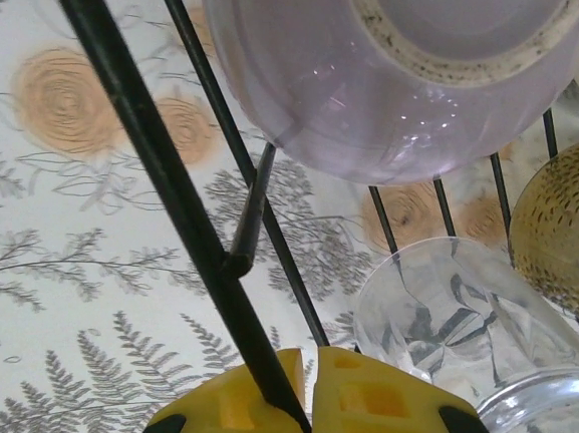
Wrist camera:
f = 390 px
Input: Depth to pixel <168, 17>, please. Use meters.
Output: 0.150 m.
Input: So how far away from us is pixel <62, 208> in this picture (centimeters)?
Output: 16.6 cm.
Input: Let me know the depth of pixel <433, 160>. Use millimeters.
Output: 102 mm.
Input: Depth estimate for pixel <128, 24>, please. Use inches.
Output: 5.9 in.
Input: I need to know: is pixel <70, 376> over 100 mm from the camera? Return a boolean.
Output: True
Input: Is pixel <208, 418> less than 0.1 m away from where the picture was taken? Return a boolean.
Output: True
